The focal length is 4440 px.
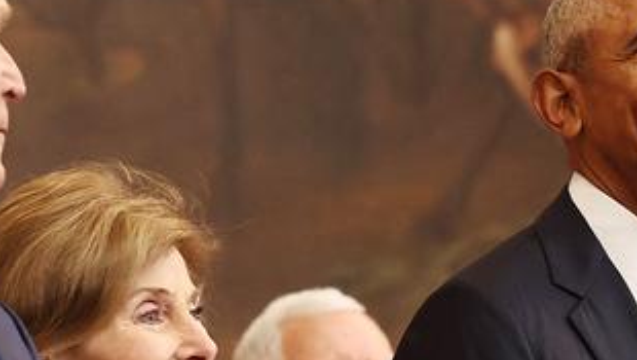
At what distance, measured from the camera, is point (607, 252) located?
8.01 m

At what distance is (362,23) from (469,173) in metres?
0.95

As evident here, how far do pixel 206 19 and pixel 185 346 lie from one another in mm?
11628

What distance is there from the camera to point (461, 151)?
68.0ft

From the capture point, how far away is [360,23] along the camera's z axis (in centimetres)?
2029

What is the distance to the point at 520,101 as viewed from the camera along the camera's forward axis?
20.9m

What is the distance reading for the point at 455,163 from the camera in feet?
68.0

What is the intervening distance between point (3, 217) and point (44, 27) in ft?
35.2

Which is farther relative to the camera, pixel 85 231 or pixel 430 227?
pixel 430 227

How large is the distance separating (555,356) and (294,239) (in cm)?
1233

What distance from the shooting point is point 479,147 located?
20.8 metres

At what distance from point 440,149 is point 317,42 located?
0.92m

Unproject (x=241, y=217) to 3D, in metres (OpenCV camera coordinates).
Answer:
(-0.35, 0.17, 19.88)

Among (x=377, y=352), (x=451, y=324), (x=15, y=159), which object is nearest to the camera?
(x=451, y=324)

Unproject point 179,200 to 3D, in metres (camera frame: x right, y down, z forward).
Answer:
(-0.27, 0.04, 8.58)

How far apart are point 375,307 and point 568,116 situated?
11.9m

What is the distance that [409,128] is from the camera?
20568mm

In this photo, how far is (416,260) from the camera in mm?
20341

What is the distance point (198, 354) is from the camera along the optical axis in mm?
8245

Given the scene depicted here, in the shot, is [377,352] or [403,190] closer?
[377,352]

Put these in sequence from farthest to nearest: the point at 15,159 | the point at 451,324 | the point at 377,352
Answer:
the point at 15,159 → the point at 377,352 → the point at 451,324

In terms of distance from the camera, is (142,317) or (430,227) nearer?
(142,317)

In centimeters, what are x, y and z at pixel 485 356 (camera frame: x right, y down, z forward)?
(28, 30, 752)
